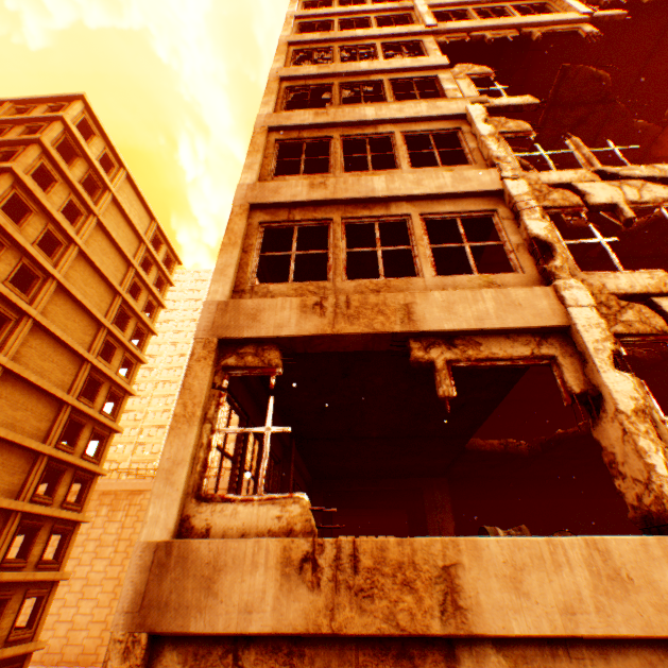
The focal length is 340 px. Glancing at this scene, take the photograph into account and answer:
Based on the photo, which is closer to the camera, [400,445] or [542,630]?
[542,630]

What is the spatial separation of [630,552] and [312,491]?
11.0m

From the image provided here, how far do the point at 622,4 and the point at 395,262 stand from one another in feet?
50.1

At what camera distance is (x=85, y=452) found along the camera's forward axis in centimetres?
2272

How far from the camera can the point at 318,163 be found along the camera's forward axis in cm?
899

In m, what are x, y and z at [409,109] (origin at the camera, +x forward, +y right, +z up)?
(8.04, 1.79, 5.31)

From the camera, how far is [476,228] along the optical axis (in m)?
7.07

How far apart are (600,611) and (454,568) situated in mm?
1158

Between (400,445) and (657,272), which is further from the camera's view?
(400,445)

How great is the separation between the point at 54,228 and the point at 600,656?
91.8ft

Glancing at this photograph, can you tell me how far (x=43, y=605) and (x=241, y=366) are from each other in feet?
85.2

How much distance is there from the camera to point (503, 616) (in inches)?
110

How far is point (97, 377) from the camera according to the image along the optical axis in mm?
23976

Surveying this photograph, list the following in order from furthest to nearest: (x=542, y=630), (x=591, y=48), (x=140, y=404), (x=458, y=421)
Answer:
1. (x=140, y=404)
2. (x=591, y=48)
3. (x=458, y=421)
4. (x=542, y=630)

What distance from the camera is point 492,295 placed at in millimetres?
4696

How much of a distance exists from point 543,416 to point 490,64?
14.6 m

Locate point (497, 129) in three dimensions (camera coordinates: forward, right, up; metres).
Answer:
(7.55, 3.65, 4.57)

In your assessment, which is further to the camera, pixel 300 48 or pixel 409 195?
pixel 300 48

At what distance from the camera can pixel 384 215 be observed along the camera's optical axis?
19.9 feet

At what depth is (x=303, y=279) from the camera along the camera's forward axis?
27.3 ft

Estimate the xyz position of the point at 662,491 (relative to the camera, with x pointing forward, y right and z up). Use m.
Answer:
(3.16, 3.06, -1.47)

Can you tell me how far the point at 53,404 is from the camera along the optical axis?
20557mm

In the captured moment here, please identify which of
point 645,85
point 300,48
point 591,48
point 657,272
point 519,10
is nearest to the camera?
point 657,272
